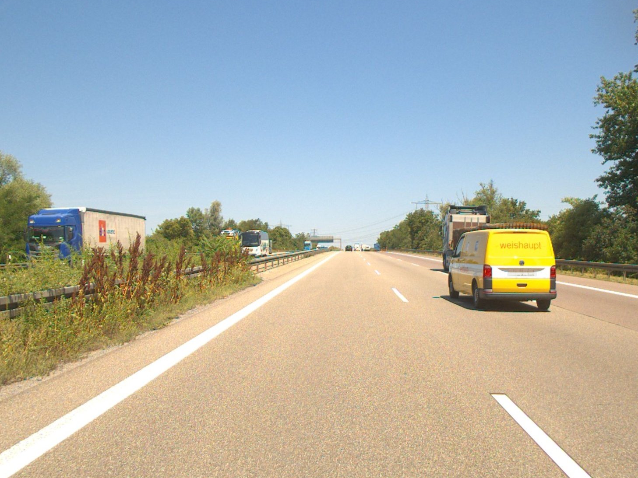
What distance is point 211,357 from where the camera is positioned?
9.57m

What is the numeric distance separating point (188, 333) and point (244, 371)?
12.3 ft

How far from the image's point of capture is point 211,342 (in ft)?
36.0

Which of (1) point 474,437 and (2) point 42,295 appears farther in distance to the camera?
(2) point 42,295

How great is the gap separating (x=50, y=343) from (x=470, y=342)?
617cm

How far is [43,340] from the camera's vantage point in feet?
31.3

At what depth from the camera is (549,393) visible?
23.7 ft

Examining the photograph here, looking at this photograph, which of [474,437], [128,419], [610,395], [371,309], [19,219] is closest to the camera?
[474,437]

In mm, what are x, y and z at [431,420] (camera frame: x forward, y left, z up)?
(6136, -977, -1510)

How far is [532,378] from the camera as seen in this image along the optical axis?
813cm

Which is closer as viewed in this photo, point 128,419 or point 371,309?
point 128,419

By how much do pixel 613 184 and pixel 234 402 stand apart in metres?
44.0

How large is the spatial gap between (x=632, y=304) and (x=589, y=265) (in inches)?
749

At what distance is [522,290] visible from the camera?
1560cm

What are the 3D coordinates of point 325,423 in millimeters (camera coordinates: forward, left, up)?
(6068, -58, -1508)

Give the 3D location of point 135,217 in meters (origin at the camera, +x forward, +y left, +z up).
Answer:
(56.36, 14.40, 1.63)

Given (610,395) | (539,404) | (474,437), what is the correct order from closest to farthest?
1. (474,437)
2. (539,404)
3. (610,395)

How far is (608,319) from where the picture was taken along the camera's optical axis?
14866 mm

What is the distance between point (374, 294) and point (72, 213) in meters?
29.6

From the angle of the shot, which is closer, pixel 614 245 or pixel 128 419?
pixel 128 419

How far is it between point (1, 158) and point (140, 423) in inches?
2440

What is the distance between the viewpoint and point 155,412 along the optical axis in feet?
21.2

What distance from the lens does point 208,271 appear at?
2100 cm
